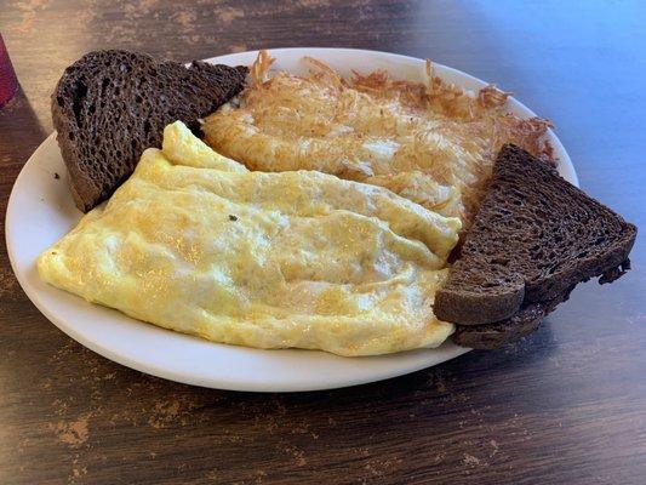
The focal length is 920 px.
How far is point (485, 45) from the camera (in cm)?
72.6
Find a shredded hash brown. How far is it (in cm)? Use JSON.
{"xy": [376, 131], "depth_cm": 55.2}
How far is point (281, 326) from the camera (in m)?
0.426
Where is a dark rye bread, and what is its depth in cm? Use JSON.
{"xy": [529, 250], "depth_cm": 46.3}
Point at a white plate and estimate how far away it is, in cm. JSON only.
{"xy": [176, 349], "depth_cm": 42.3}
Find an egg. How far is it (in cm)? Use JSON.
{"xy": [258, 256], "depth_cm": 45.0}
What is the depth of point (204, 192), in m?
0.481
